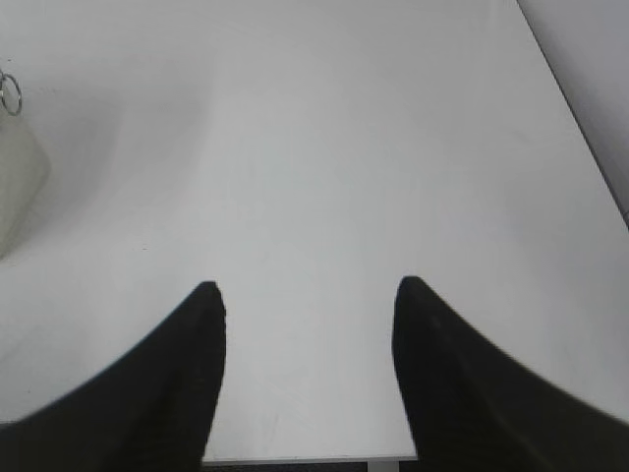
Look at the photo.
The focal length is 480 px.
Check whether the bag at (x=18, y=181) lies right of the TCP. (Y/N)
N
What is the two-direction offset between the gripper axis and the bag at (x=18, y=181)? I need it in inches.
8.5 in left, 2.1 in down.
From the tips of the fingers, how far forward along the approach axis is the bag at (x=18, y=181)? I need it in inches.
Approximately 9.9 in.
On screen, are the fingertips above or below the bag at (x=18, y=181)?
Below.
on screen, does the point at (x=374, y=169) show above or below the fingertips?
Above.
